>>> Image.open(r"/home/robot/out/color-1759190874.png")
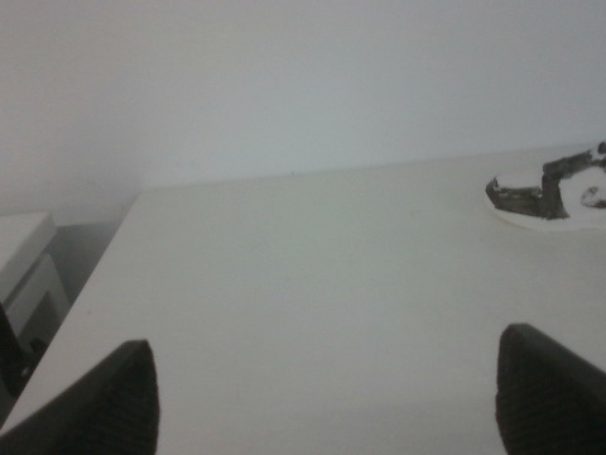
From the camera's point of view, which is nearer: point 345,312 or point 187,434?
point 187,434
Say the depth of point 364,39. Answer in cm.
57.8
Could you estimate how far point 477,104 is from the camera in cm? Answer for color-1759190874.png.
60.6
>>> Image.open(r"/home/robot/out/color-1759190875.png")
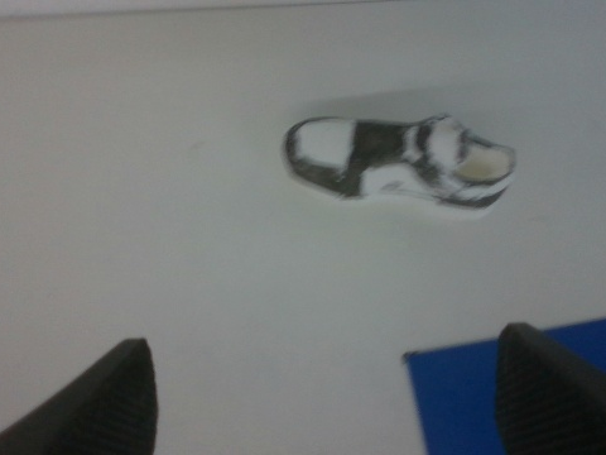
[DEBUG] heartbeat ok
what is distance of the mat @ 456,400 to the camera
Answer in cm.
38.8
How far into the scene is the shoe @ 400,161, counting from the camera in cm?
38.4
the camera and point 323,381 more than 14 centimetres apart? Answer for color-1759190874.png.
Yes.
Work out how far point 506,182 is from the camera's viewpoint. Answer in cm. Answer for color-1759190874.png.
48.5
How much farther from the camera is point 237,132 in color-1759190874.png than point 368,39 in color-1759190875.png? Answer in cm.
13.7
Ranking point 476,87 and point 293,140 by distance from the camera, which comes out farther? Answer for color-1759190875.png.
point 476,87
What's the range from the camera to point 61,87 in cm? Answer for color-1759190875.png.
43.1
